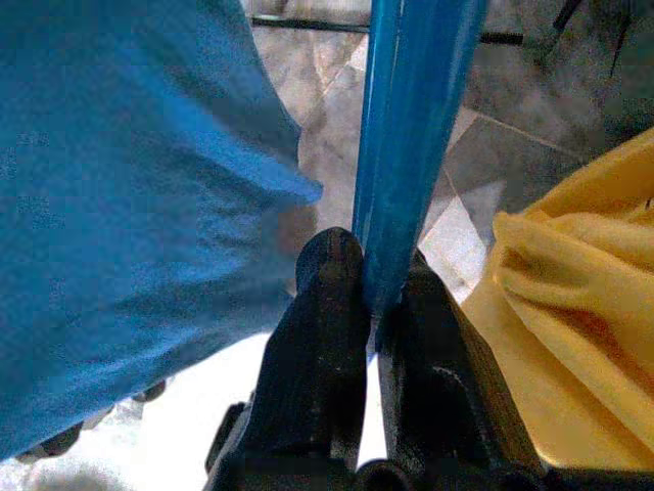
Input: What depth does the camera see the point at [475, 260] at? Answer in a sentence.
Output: From the lens, the point at [475, 260] is about 72.3 cm away.
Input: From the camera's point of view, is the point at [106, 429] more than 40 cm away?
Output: yes
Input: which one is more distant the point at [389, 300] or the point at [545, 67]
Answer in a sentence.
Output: Between the point at [389, 300] and the point at [545, 67], the object deeper in the scene is the point at [545, 67].
